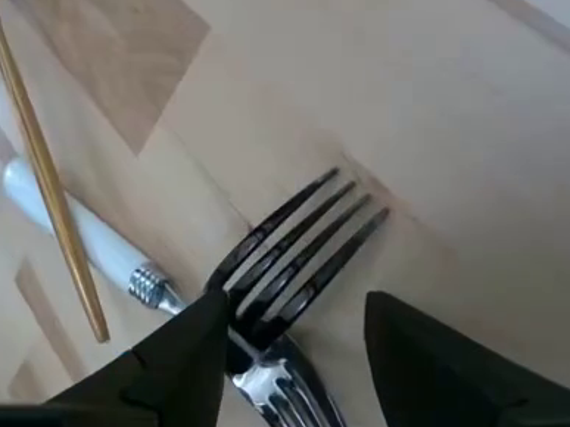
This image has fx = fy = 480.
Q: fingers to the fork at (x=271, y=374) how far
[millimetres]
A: I'd put it at 17 mm.
